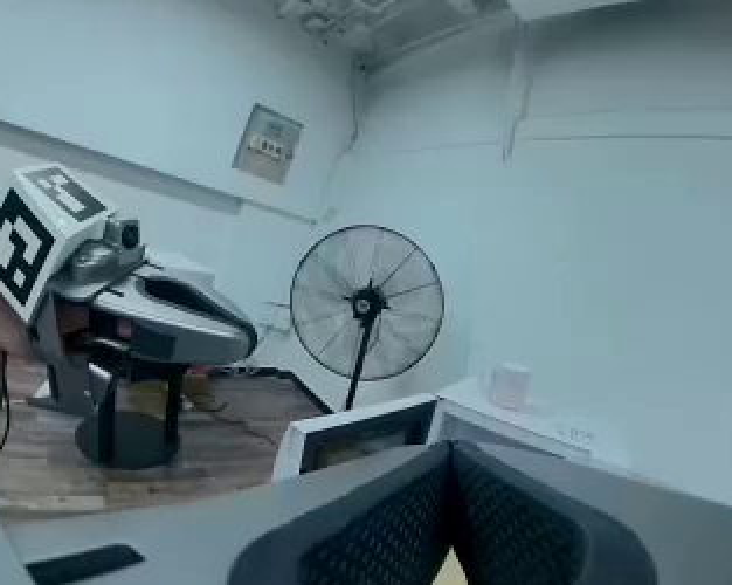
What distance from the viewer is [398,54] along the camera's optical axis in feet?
9.70

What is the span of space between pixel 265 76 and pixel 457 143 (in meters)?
1.95

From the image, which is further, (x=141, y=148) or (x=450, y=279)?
(x=141, y=148)

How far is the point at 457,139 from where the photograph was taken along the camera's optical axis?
222.7 centimetres

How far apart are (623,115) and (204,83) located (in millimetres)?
3110

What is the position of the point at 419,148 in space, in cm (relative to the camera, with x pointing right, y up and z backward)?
(37.6, 109.4, -254.0)

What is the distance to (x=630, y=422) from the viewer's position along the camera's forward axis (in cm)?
111.8

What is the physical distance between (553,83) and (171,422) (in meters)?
2.89

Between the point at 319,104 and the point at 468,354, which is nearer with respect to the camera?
the point at 468,354

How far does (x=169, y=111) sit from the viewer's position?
8.662 ft

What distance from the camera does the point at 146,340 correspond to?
21.7cm

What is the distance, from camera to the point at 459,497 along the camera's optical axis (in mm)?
100

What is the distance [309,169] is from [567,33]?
2.57 metres

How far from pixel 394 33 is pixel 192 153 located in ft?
6.66

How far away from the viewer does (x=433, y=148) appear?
2.41 m

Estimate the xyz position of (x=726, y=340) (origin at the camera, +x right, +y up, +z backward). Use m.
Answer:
(1.273, -0.203, -0.853)

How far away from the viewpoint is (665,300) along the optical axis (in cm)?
106.9

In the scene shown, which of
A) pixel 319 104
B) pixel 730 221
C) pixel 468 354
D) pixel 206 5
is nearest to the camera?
pixel 730 221

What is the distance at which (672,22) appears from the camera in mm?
1048

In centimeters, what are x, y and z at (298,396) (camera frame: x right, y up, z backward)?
(-57.9, -86.0, -297.0)

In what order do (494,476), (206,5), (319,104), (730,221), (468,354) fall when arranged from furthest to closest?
(319,104), (206,5), (468,354), (730,221), (494,476)

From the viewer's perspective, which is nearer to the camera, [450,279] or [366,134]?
[450,279]

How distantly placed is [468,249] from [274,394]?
1.96 meters
